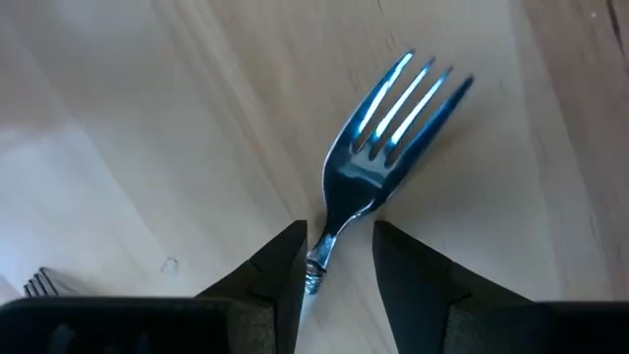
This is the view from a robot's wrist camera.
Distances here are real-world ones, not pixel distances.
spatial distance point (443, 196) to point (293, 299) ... 0.05 m
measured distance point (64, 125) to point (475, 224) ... 0.14 m
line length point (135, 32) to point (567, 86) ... 0.11 m
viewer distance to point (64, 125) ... 0.10 m
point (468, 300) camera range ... 0.06 m
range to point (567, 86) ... 0.08 m
